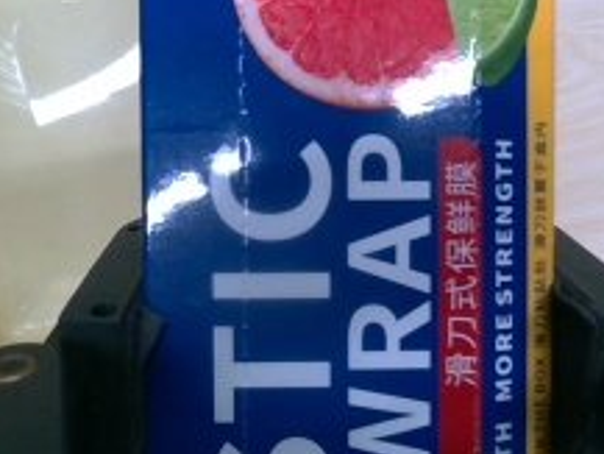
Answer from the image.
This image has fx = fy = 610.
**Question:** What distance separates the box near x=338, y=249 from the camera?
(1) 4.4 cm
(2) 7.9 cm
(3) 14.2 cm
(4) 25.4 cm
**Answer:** 2

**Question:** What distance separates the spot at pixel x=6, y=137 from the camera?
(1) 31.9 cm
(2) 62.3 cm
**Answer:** 1

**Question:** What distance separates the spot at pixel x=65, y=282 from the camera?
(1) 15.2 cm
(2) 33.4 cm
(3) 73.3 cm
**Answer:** 2

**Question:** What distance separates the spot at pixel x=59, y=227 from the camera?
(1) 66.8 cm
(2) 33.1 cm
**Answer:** 2

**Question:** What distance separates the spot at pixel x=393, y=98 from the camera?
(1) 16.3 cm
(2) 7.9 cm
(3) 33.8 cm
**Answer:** 2

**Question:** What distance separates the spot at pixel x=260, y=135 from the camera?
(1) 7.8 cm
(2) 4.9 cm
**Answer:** 1

